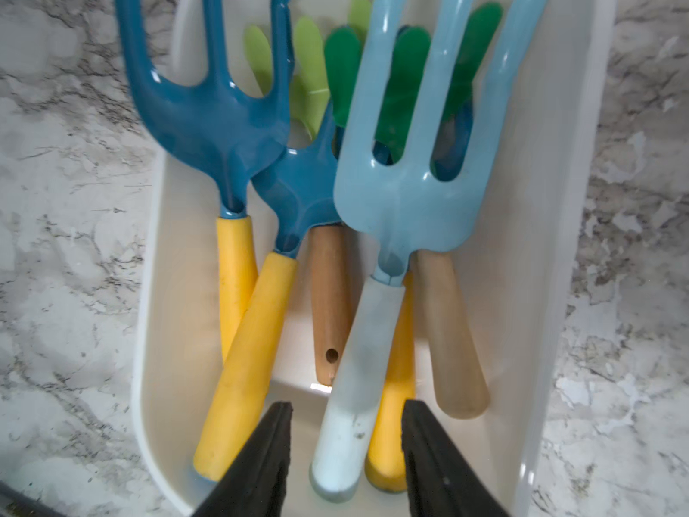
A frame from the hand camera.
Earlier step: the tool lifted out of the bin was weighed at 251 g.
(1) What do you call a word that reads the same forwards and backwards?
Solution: A palindrome
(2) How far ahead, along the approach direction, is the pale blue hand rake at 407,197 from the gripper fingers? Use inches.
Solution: 1.9
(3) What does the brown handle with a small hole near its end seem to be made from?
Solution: Wood, by the look of it
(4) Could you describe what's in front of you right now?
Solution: A white bin full of small garden hand tools sits on a marbled grey and white surface. Several of the tools are forks with blue heads, and the handles are yellow, pale blue or wood-coloured. Two dark gripper fingers reach in from the bottom of the view.
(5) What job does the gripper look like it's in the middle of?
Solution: It seems to be picking up or putting down a garden tool at the white bin.
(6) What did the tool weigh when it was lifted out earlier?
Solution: It weighed 251 g.
